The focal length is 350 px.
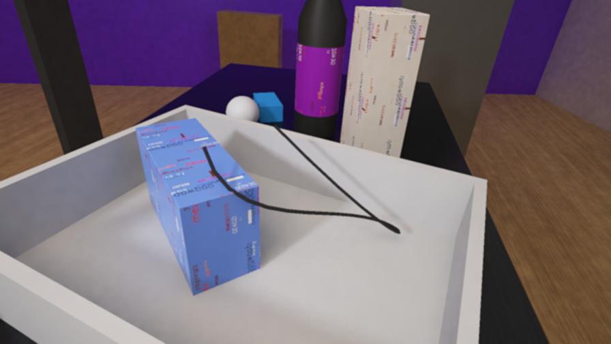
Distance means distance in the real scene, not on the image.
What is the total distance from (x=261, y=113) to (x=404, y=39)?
0.290 m

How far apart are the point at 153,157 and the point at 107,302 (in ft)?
0.423

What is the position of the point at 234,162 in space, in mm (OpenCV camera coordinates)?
(-64, -8, 322)

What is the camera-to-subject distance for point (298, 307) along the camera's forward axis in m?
0.305

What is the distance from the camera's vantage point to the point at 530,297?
141.1cm

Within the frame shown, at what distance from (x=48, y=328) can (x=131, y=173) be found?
0.227 metres

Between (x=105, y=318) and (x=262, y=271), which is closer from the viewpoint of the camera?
(x=105, y=318)

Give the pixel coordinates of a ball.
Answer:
[243,108]

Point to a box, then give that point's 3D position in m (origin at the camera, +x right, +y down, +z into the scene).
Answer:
(200,203), at (-0.080, 0.024, 0.269)

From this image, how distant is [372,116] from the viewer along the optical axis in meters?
0.501

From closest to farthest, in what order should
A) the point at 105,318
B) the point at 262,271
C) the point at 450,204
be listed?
1. the point at 105,318
2. the point at 262,271
3. the point at 450,204

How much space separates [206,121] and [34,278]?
0.972 ft

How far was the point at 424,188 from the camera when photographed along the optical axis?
39.0cm

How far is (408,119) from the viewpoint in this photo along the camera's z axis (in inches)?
27.90

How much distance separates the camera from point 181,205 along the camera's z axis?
0.861 feet

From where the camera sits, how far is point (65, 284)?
0.312m

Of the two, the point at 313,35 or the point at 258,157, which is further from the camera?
the point at 313,35

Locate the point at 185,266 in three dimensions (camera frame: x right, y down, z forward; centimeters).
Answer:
(-10.5, 8.2, 30.7)

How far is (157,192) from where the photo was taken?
349 millimetres

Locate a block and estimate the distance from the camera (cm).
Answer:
(269,107), 64.6 cm
